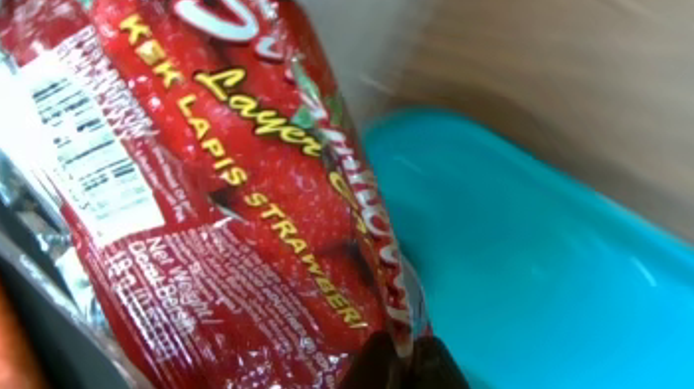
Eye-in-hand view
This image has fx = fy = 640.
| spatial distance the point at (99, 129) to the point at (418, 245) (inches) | 8 |
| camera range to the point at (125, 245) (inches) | 5 |
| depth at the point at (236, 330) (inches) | 5 |
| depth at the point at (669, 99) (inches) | 10 |
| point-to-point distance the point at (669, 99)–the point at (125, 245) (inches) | 9 |
